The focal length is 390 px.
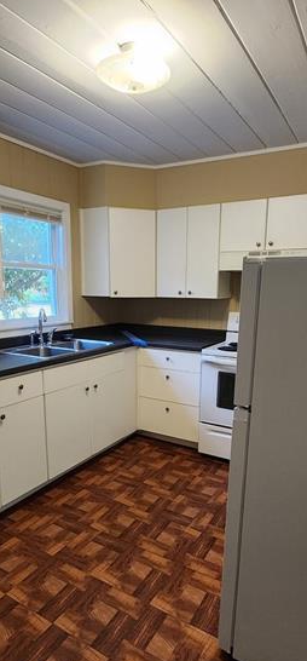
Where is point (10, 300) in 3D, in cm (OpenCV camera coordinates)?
(-107, -21, 293)

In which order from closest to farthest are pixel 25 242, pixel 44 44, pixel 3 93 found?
pixel 44 44 < pixel 3 93 < pixel 25 242

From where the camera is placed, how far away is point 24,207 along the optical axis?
3023mm

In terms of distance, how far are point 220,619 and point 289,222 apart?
2.55 metres

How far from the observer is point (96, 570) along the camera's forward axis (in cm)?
178

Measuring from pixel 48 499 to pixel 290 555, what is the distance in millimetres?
1741

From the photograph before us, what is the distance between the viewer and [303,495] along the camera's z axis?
1.13 metres

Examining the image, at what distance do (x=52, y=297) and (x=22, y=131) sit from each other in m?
1.21

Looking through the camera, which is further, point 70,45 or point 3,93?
point 3,93

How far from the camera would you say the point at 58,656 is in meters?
1.34

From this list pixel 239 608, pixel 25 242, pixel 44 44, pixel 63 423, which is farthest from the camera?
pixel 25 242

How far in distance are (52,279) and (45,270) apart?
0.10m

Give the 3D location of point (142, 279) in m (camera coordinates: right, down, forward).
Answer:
(-0.10, -0.43, 3.46)

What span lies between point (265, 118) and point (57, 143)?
145 centimetres

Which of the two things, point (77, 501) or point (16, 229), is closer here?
point (77, 501)

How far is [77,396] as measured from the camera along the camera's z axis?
272 cm

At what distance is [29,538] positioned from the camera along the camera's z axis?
204 cm

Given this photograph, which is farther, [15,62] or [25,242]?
[25,242]

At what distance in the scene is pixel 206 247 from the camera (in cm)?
325

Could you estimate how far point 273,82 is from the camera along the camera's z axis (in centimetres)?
204

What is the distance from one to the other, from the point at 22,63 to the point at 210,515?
2.55 meters

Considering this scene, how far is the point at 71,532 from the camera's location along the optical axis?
2092mm

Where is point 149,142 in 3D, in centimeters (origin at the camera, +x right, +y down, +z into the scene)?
(-3, -132, 290)
